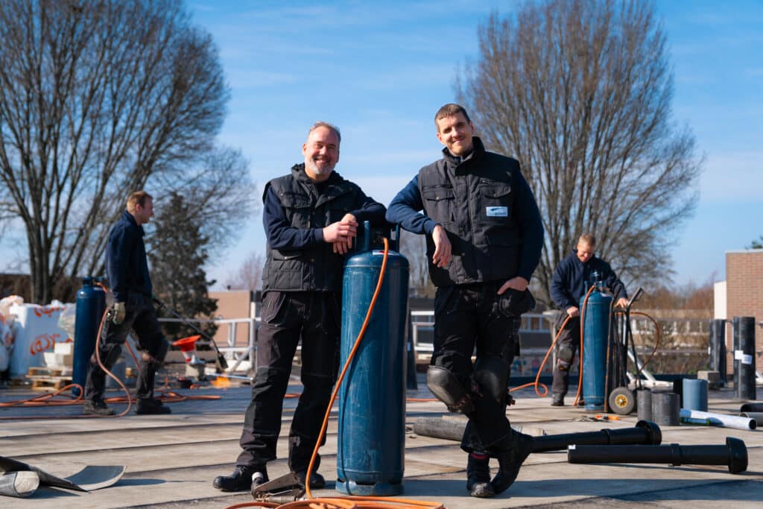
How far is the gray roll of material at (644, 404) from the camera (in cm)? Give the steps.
Opposite edges: (644, 388), (644, 420)
True size ≈ 28.2 cm
Apparent size = 420 − 388 = 32 px
Focal length ≈ 880 px
Depth = focal length × true size ÷ apparent size = 880 × 28.2 ÷ 32 = 775.5 cm
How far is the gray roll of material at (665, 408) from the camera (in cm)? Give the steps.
Opposite edges: (665, 391), (665, 426)
True size ≈ 30.4 cm
Apparent size = 426 − 391 = 35 px
Depth = focal length × true size ÷ apparent size = 880 × 30.4 ÷ 35 = 764.3 cm
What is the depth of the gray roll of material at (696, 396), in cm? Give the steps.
Opposite edges: (695, 378), (695, 410)
True size ≈ 30.5 cm
Apparent size = 410 − 378 = 32 px
Depth = focal length × true size ÷ apparent size = 880 × 30.5 ÷ 32 = 838.8 cm
